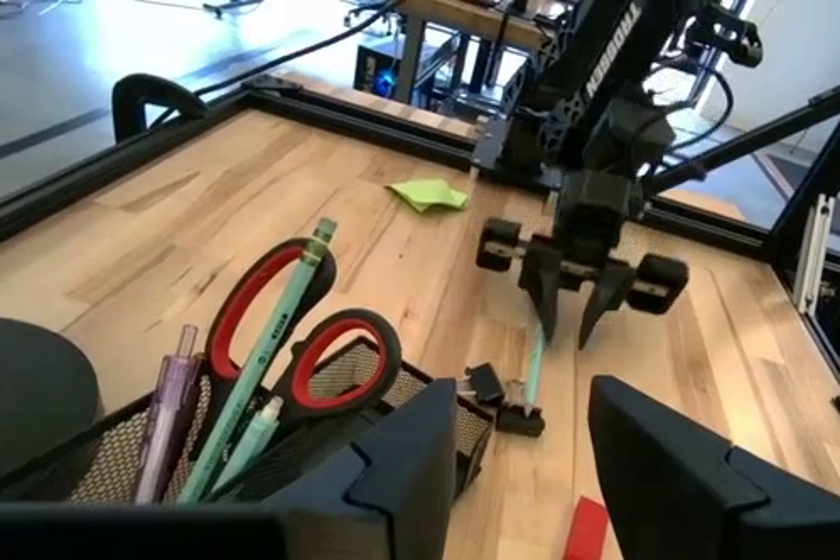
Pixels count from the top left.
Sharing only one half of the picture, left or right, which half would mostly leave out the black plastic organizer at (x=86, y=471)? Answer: right
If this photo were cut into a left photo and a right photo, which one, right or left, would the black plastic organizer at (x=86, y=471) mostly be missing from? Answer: right
